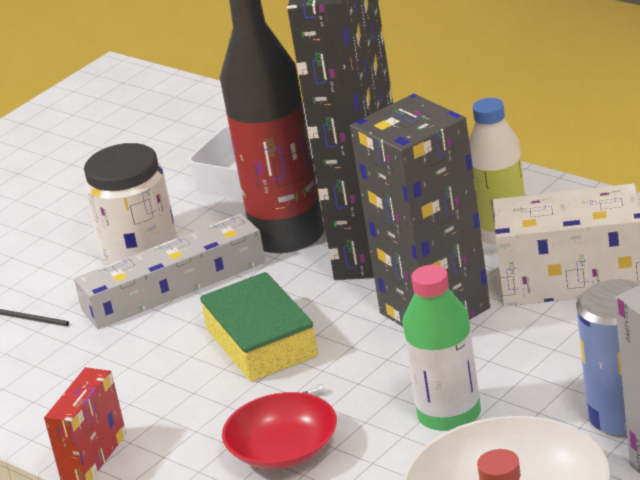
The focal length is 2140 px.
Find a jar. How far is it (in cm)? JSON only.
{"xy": [128, 200], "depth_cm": 212.4}
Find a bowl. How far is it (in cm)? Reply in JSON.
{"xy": [279, 429], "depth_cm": 189.4}
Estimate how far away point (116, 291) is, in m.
2.08
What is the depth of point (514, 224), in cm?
198.6
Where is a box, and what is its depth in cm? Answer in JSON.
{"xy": [169, 270], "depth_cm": 209.3}
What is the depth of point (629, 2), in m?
4.35
